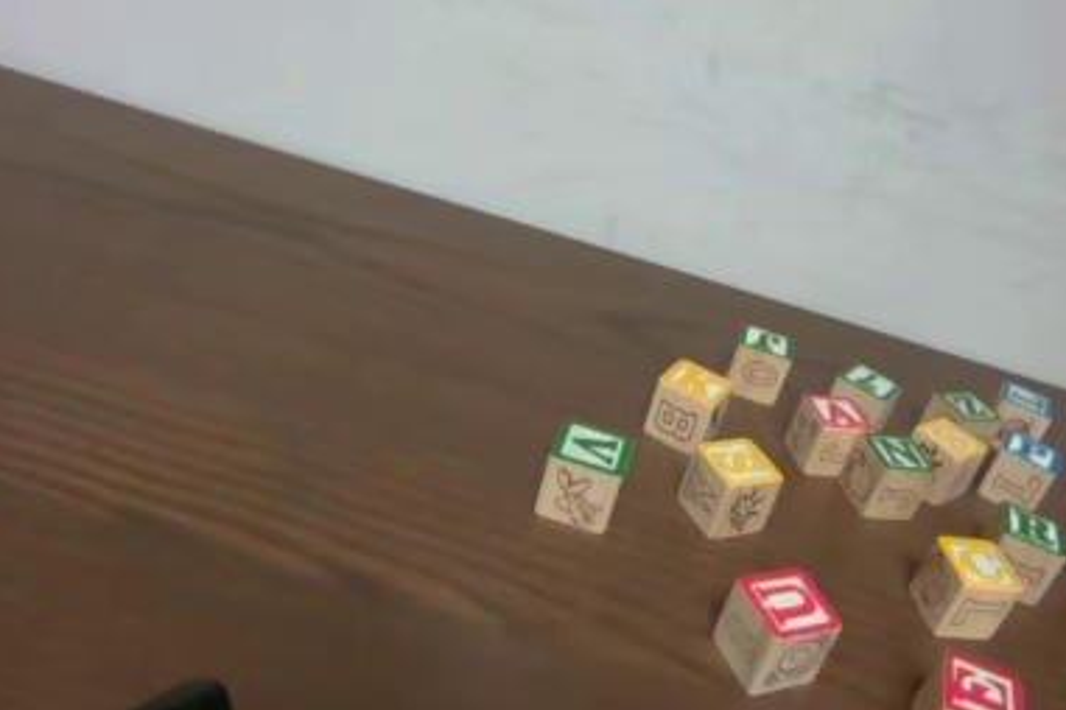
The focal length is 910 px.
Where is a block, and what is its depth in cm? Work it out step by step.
Pixel: (779, 630)
Edges: (741, 578), (809, 680)
Span in pixels = √((809 - 741)² + (680 - 578)²) = 123 px
Actual span ≈ 4.6 cm
Distance = focal length × actual span / span in pixels = 910 × 4.6 / 123 = 34.0 cm
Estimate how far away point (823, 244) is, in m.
0.606
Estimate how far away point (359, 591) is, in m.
0.317
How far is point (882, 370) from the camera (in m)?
0.583
